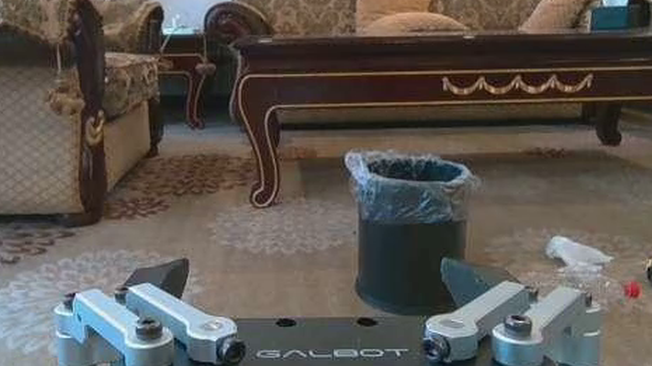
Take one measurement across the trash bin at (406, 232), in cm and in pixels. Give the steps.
Real span ≈ 20.0 cm
Edge pixels: (359, 232), (464, 232)
Span in pixels = 464 - 359 = 105 px
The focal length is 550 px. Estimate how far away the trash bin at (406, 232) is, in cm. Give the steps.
Depth = focal length × real span / span in pixels = 550 × 20.0 / 105 = 104.8 cm
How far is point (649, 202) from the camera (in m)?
1.680
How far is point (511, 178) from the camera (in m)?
1.968
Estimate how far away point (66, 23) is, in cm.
131.0
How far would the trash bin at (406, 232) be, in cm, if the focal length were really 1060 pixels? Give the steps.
Depth = focal length × real span / span in pixels = 1060 × 20.0 / 105 = 201.9 cm
